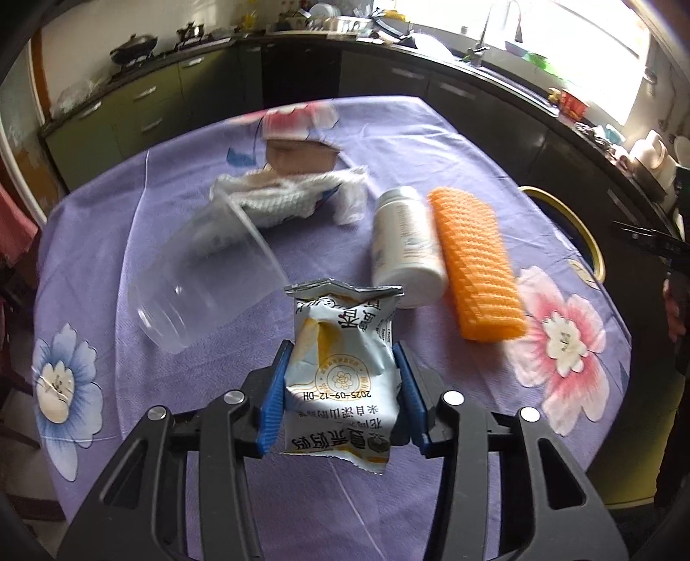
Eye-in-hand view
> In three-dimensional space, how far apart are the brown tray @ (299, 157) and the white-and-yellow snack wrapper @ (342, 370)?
Roughly 18.9 centimeters.
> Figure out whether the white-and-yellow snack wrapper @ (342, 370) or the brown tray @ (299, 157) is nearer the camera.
The white-and-yellow snack wrapper is closest.
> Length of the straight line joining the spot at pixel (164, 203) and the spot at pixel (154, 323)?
Best guess: 17.2 centimeters.
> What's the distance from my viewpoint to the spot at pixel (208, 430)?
Its depth is about 5.9 centimeters.
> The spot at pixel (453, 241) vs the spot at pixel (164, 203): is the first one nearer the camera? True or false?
True.
